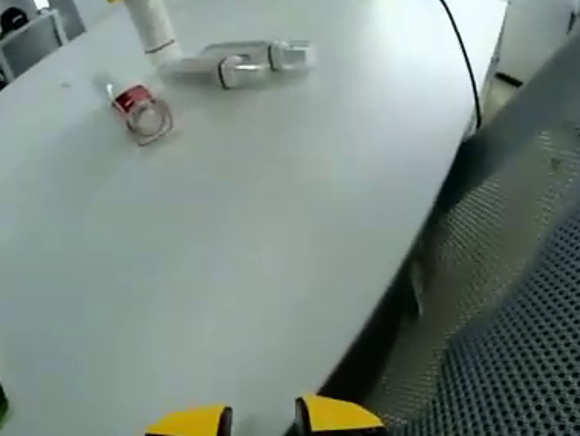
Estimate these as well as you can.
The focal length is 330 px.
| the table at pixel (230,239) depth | 180 millimeters. |
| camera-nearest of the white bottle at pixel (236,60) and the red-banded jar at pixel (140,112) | The red-banded jar. |
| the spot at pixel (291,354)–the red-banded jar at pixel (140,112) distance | 222 millimeters. |
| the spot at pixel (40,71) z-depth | 618 millimeters. |
